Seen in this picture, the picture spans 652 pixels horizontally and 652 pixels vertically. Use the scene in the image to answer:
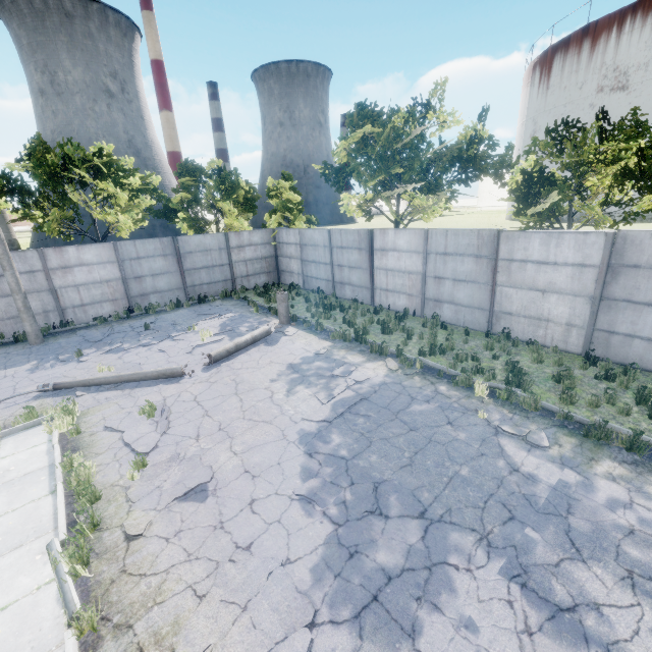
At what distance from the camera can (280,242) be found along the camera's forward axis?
70.2 feet

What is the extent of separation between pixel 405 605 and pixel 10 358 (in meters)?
15.6

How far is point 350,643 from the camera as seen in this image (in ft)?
12.2

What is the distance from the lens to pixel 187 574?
4531mm

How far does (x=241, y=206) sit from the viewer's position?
22875 millimetres

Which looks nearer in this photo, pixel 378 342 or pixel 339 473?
pixel 339 473

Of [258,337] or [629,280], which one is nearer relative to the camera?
[629,280]

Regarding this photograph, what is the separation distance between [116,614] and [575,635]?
5.47 m

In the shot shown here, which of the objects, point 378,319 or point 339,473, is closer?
point 339,473

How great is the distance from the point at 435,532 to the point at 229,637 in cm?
303

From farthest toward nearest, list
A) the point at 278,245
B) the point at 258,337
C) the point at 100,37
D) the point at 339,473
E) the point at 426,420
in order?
the point at 100,37
the point at 278,245
the point at 258,337
the point at 426,420
the point at 339,473

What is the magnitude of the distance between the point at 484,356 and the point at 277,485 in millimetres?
7708

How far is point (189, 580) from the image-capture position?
4.45 m

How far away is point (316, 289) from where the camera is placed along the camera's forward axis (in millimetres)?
19688

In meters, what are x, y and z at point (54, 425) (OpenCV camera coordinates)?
(-6.36, 2.33, 7.63)

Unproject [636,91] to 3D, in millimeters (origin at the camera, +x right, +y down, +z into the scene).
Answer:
(46983, -35565, 49375)

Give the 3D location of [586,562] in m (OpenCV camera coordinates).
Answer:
(3.51, 3.19, 4.39)

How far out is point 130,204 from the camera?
2150 cm

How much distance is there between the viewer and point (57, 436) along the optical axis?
752cm

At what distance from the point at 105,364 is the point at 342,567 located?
1073 cm

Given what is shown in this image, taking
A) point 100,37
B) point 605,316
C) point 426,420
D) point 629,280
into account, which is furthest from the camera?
point 100,37

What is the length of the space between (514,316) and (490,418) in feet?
17.4

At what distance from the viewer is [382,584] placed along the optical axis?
14.0ft
